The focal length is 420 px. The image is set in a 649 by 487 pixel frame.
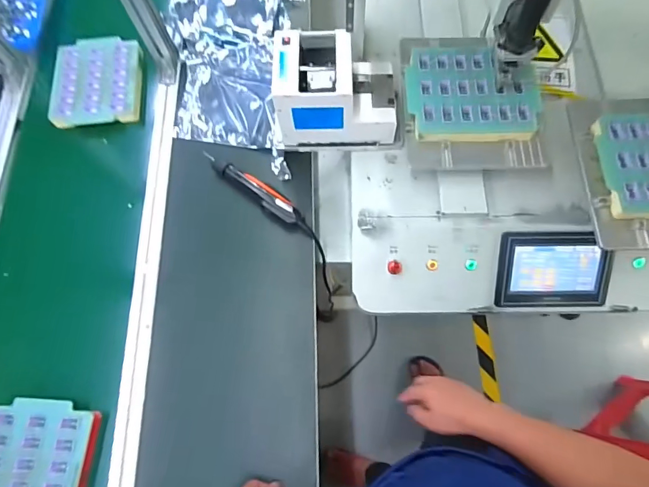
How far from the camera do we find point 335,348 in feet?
4.707

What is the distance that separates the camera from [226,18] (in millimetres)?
978

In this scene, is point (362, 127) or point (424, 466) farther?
point (362, 127)

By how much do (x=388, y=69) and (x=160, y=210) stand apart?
1.704 ft

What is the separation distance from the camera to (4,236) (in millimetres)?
873

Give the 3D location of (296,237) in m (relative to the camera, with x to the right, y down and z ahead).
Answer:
(-0.053, -0.012, 0.811)

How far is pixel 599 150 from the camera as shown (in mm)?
677

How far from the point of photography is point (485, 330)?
144.2cm

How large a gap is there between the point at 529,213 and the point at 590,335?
0.983m

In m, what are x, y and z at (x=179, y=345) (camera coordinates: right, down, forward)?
(-0.269, 0.190, 0.787)

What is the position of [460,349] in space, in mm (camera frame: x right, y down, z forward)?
(460, 356, 1393)

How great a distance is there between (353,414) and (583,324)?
85.3 cm

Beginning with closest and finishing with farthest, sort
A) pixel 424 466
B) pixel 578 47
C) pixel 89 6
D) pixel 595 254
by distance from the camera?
pixel 424 466, pixel 595 254, pixel 578 47, pixel 89 6

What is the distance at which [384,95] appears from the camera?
73.1cm

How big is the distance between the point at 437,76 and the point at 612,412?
113.7 cm

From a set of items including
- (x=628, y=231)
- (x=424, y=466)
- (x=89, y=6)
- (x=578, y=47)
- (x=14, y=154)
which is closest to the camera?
(x=424, y=466)

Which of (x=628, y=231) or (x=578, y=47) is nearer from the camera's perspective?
(x=628, y=231)

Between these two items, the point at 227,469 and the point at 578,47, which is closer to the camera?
the point at 227,469

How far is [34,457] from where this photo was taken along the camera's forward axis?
709 mm

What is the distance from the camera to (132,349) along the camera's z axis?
76.1cm

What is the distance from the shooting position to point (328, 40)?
28.07 inches

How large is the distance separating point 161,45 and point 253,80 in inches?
8.03

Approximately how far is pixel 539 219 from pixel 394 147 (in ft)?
0.930
